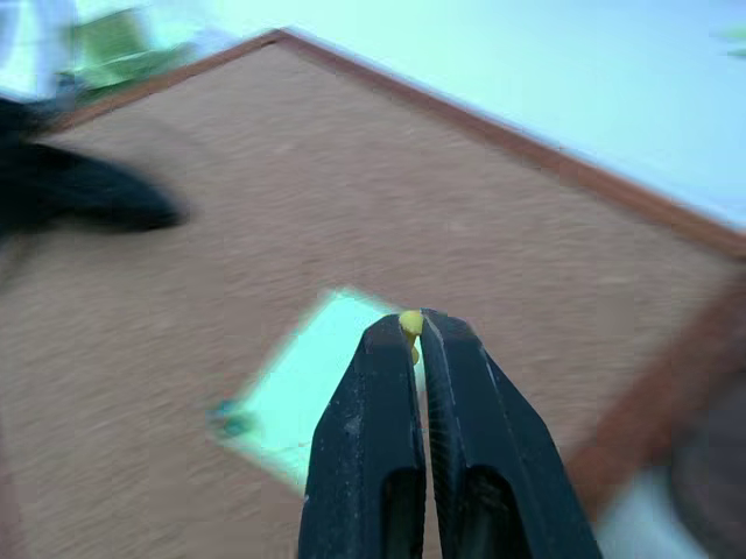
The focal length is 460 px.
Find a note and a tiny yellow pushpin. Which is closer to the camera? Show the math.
Note: pixel (304, 391), depth ≈ 16.3 cm
Tiny yellow pushpin: pixel (412, 322), depth ≈ 9.6 cm
Depths: 9.6 < 16.3
Closer: tiny yellow pushpin
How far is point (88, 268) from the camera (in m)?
0.21
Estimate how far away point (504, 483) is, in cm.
5.8
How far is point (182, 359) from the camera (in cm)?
17.7
